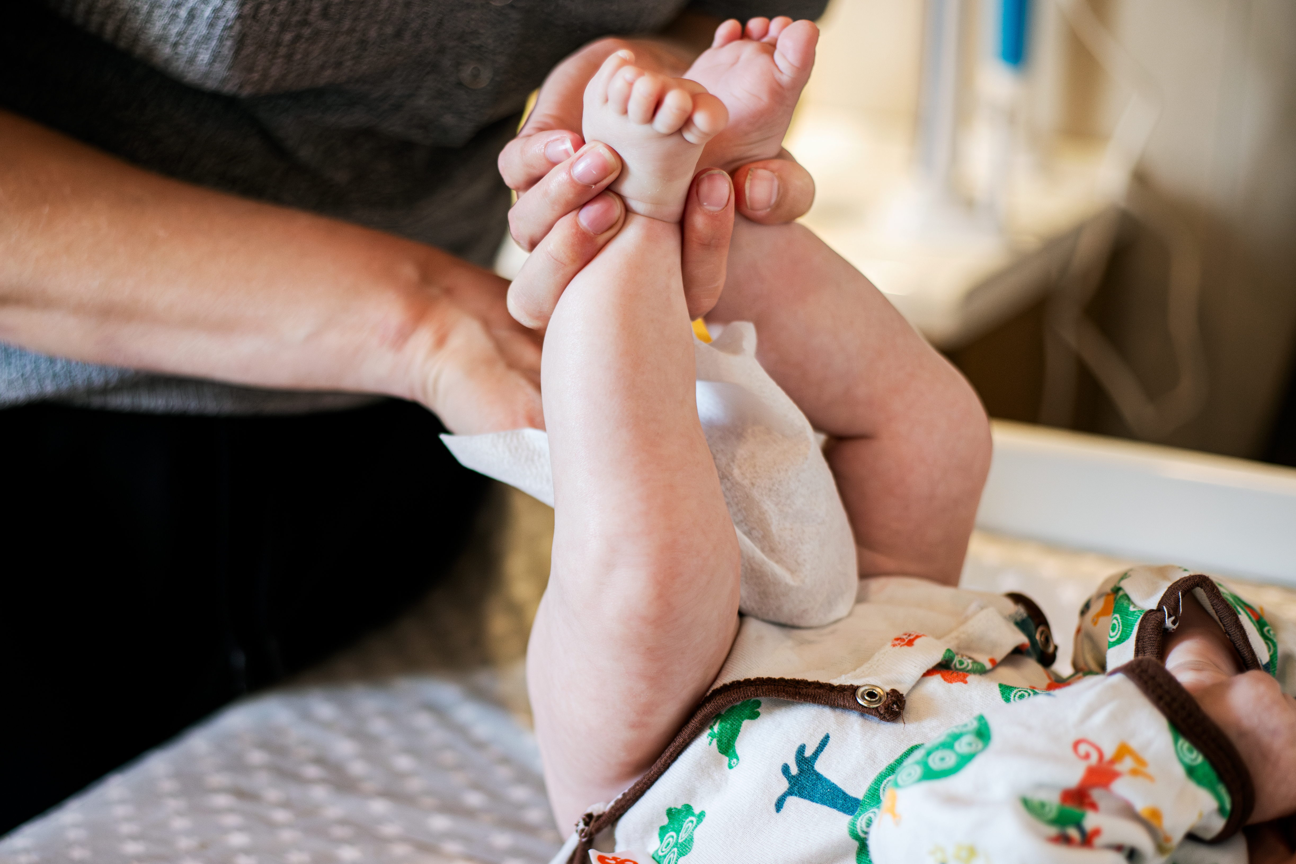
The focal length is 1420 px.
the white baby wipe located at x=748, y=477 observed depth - 48.3 cm
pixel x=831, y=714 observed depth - 45.2 cm
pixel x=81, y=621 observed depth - 62.6 cm
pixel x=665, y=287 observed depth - 43.5 cm
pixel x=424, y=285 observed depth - 54.8 cm
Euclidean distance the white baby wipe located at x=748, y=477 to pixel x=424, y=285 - 15.5 cm
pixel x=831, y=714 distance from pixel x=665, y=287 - 14.5 cm
